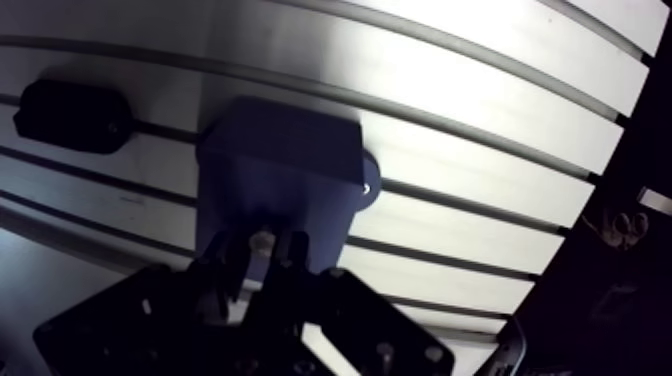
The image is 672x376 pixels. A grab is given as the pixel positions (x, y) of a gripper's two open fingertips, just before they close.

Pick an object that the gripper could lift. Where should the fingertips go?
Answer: [[71, 66], [71, 156]]

